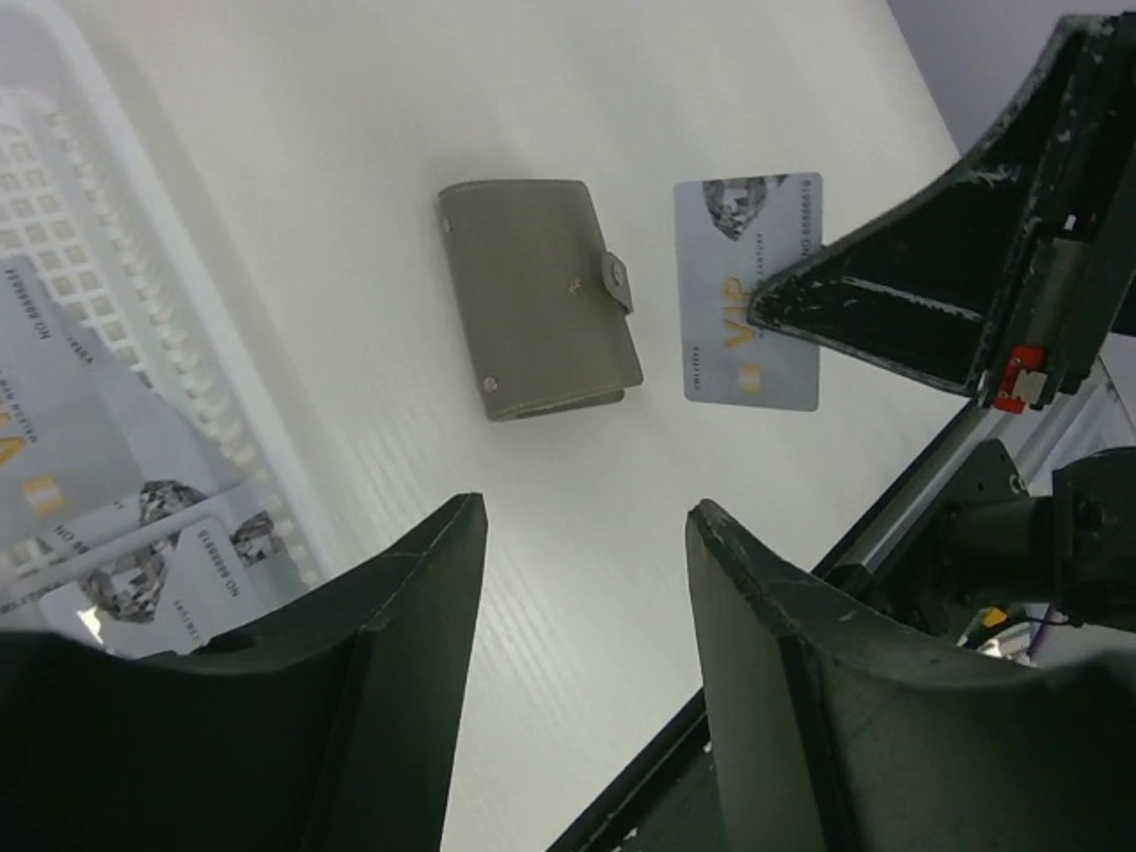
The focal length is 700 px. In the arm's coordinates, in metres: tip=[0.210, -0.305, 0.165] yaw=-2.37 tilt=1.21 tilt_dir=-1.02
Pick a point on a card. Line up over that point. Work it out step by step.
Card: at (742, 229)
Going straight down, the gripper lands at: (390, 565)
Offset right in the image ≈ 0.085 m
Offset up in the image ≈ 0.113 m
Image right, in the arm's axes = (cos(yaw), sin(yaw)) = (cos(-2.37), sin(-2.37)) = (-0.717, -0.697)
Image up, in the arm's axes = (-sin(yaw), cos(yaw)) = (0.697, -0.717)
Move = offset right × image right + offset up × image up = 0.085 × (-0.717, -0.697) + 0.113 × (0.697, -0.717) = (0.018, -0.140) m
Goal = tip + move = (0.210, -0.305) + (0.018, -0.140) = (0.228, -0.445) m
Distance to move = √(0.018² + (-0.140)²) = 0.141 m
Lined up before moving (within 0.02 m)? 0.141 ≥ 0.02, so no
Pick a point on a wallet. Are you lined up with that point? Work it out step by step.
Wallet: at (542, 288)
Going straight down, the gripper lands at: (390, 565)
Offset right in the image ≈ 0.052 m
Offset up in the image ≈ 0.122 m
Image right, in the arm's axes = (cos(yaw), sin(yaw)) = (cos(-2.37), sin(-2.37)) = (-0.717, -0.697)
Image up, in the arm's axes = (-sin(yaw), cos(yaw)) = (0.697, -0.717)
Move = offset right × image right + offset up × image up = 0.052 × (-0.717, -0.697) + 0.122 × (0.697, -0.717) = (0.048, -0.124) m
Goal = tip + move = (0.210, -0.305) + (0.048, -0.124) = (0.258, -0.429) m
Distance to move = √(0.048² + (-0.124)²) = 0.133 m
Lined up (within 0.02 m)? 0.133 ≥ 0.02, so no
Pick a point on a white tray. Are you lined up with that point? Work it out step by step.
White tray: at (89, 212)
Going straight down, the gripper lands at: (390, 565)
Offset right in the image ≈ -0.119 m
Offset up in the image ≈ 0.116 m
Image right, in the arm's axes = (cos(yaw), sin(yaw)) = (cos(-2.37), sin(-2.37)) = (-0.717, -0.697)
Image up, in the arm's axes = (-sin(yaw), cos(yaw)) = (0.697, -0.717)
Move = offset right × image right + offset up × image up = -0.119 × (-0.717, -0.697) + 0.116 × (0.697, -0.717) = (0.166, 0.000) m
Goal = tip + move = (0.210, -0.305) + (0.166, 0.000) = (0.376, -0.305) m
Distance to move = √(0.166² + 0.000²) = 0.166 m
Lined up (within 0.02 m)? 0.166 ≥ 0.02, so no
